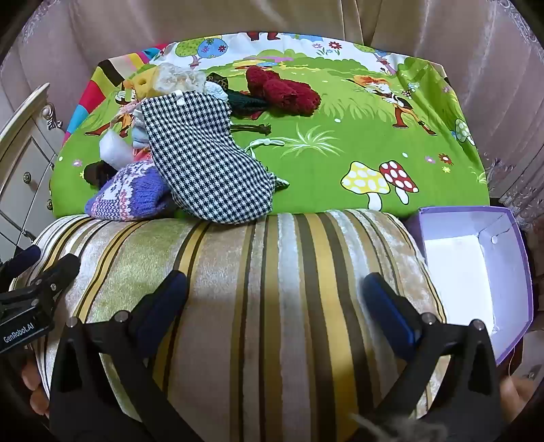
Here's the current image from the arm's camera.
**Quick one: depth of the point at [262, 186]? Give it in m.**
0.147 m

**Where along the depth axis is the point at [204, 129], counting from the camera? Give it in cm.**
13.2 cm

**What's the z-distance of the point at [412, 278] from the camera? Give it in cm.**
11.0 cm

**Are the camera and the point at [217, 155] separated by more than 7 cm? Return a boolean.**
True

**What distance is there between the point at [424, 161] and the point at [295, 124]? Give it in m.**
0.213 m

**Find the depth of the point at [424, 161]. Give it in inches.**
10.3 in

